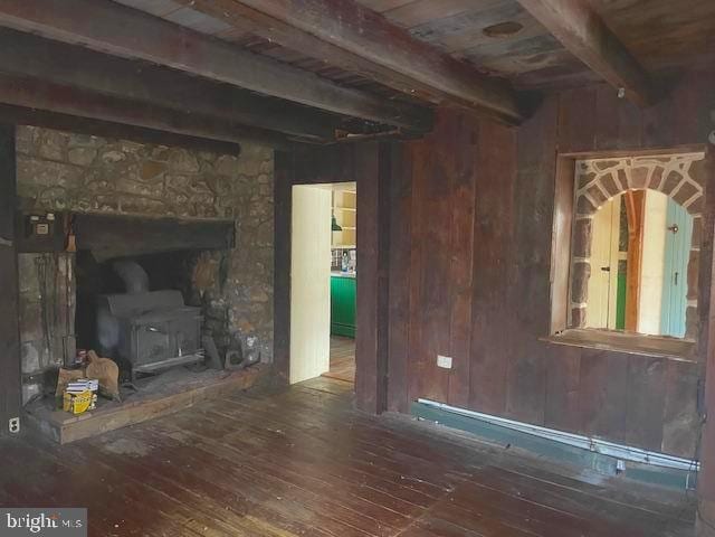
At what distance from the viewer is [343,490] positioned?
281cm

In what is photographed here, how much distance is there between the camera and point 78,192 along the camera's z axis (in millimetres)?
3646

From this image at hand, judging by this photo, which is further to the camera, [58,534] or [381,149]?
[381,149]

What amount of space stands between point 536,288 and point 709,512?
1.40 metres

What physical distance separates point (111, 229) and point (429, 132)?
2.35 m

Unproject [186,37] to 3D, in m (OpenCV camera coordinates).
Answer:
(-0.68, -0.91, 2.12)

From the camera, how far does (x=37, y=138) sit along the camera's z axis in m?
3.42

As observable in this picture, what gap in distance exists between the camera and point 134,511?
8.37 ft

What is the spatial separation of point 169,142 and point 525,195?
2.54m

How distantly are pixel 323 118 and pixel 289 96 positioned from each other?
1096 millimetres

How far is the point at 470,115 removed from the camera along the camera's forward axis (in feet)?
11.1

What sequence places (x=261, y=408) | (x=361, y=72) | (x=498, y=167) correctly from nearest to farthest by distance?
(x=361, y=72)
(x=498, y=167)
(x=261, y=408)

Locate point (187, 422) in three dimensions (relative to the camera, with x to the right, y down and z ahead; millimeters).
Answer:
(-1185, 1068, 3744)

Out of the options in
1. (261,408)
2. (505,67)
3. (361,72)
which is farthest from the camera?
(261,408)

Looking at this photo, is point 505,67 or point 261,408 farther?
point 261,408

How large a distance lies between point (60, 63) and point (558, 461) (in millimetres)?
3318

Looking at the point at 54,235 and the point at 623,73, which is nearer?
the point at 623,73

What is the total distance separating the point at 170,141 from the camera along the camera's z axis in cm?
396

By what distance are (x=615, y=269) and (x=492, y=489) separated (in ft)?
7.83

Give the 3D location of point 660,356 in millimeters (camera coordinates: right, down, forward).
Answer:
(1629, 471, 2893)

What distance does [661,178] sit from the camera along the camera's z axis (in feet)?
10.1

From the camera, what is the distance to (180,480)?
2.88 metres

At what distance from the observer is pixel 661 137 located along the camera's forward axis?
281cm
